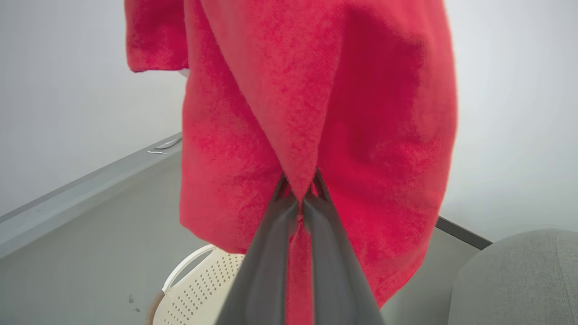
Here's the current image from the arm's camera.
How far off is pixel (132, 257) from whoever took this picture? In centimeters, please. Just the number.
54.0
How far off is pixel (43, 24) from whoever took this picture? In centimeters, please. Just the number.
41.9
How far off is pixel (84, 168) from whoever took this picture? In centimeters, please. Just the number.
59.1
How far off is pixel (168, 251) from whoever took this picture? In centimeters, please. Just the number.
56.5
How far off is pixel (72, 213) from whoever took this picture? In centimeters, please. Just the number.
59.6
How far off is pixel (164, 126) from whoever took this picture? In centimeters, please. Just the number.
70.2
